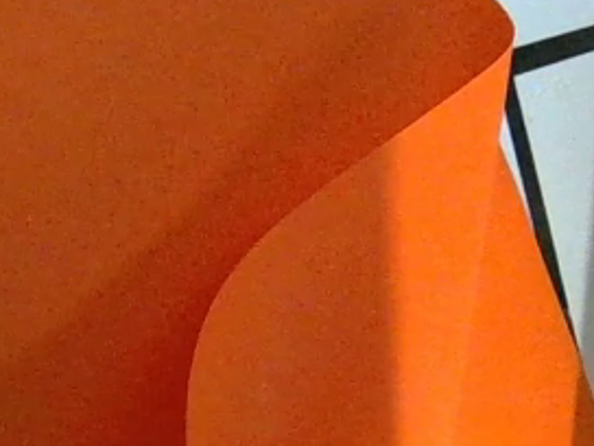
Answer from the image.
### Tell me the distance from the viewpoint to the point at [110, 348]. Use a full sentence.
From where the picture was taken, the point at [110, 348] is about 0.089 metres away.

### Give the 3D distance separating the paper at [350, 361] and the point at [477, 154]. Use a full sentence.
The segment joining the paper at [350, 361] and the point at [477, 154] has a length of 0.037 metres.

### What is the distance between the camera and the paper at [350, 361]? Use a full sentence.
The distance from the camera to the paper at [350, 361] comes out to 0.109 metres.

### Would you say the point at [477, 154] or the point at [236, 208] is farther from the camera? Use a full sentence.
Measured from the camera, the farther of the point at [477, 154] and the point at [236, 208] is the point at [477, 154].

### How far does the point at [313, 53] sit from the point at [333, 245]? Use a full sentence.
Measured in 3D, the distance from the point at [333, 245] to the point at [313, 53] is 0.024 metres.

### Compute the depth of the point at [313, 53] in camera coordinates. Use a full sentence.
The estimated depth of the point at [313, 53] from the camera is 0.112 metres.

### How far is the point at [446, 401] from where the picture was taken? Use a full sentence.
Relative to the camera, the point at [446, 401] sits at a depth of 0.118 metres.

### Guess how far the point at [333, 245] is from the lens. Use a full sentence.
The point at [333, 245] lies at roughly 0.109 metres from the camera.

